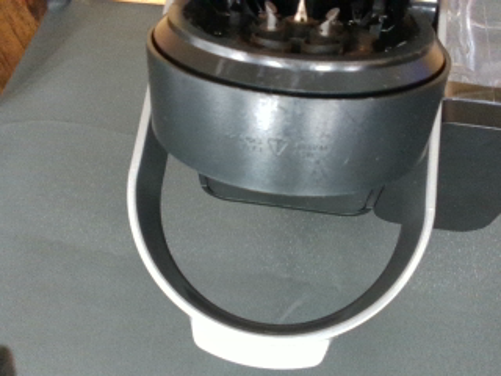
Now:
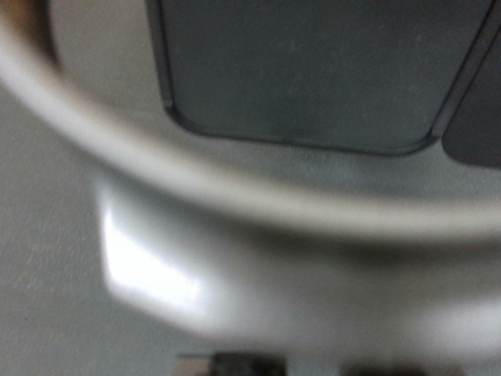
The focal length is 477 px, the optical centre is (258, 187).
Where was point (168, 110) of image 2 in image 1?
[204, 188]
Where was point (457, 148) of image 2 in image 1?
[384, 214]
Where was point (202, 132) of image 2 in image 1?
[225, 198]
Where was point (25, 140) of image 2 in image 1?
[101, 172]
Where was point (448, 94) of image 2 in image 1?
[371, 191]
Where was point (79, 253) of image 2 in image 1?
hidden
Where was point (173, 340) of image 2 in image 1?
hidden
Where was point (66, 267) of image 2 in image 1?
[136, 267]
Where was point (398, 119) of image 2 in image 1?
[344, 200]
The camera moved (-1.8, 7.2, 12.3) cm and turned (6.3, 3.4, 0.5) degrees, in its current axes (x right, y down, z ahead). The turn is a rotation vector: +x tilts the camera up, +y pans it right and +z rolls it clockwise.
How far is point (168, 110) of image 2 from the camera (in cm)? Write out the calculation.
Match in image 1: (204, 188)
Lens distortion: small
Without the rotation = (204, 188) rotated by (-6.3, -3.4, -0.5) degrees = (175, 242)
Disparity in y = 242 - 110 = 132 px
Pixels from centre = 242 - 187 = 55 px
Depth = (focal length * move down - pixels from centre * move ahead) / disparity = (477 * 7.2 - 55 * 12.3) / 132 = (3434.4 - 676.5) / 132 = 2757.9 / 132 = 20.9 cm
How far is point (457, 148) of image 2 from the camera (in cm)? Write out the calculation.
Match in image 1: (384, 214)
Lens distortion: small
Without the rotation = (384, 214) rotated by (-6.3, -3.4, -0.5) degrees = (356, 265)
Disparity in y = 265 - 148 = 117 px
Pixels from centre = 265 - 187 = 78 px
Depth = (focal length * move down - pixels from centre * move ahead) / disparity = (477 * 7.2 - 78 * 12.3) / 117 = (3434.4 - 959.4) / 117 = 2475 / 117 = 21.2 cm
